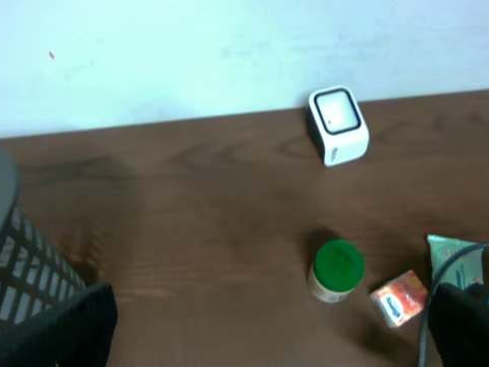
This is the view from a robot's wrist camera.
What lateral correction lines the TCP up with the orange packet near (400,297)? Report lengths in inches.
To be in line with the orange packet near (400,297), the fingertips should slide 7.3 in to the right.
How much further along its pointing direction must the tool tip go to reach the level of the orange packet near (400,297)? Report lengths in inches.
The orange packet near (400,297) lies ahead of the gripper tips, along the gripper axis, by 11.0 in.
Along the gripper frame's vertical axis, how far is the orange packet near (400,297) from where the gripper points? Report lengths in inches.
The up/down offset of the orange packet near (400,297) from the tool axis, in gripper coordinates, is 11.0 in down.
